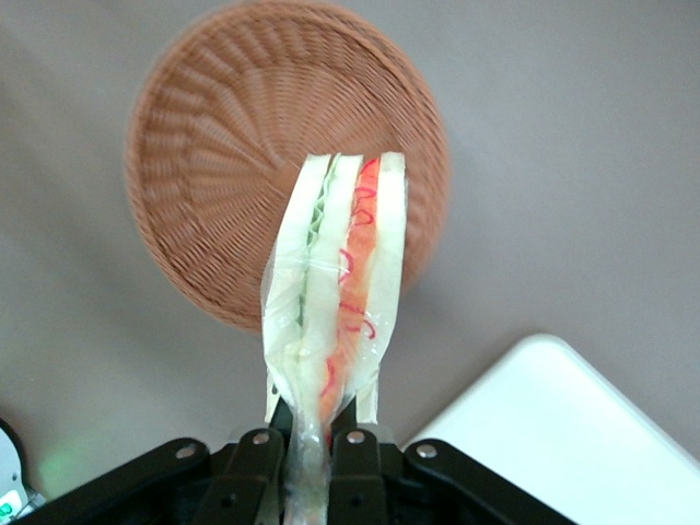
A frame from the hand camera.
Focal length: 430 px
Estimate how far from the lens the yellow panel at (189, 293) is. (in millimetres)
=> no yellow panel visible
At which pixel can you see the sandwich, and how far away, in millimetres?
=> (337, 284), 143 mm
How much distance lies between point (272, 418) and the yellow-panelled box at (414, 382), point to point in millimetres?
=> not found
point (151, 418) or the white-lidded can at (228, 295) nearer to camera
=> not in view
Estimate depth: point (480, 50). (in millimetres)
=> 382
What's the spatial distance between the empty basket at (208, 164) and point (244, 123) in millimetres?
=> 55
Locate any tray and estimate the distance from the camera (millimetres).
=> (569, 427), 445 mm
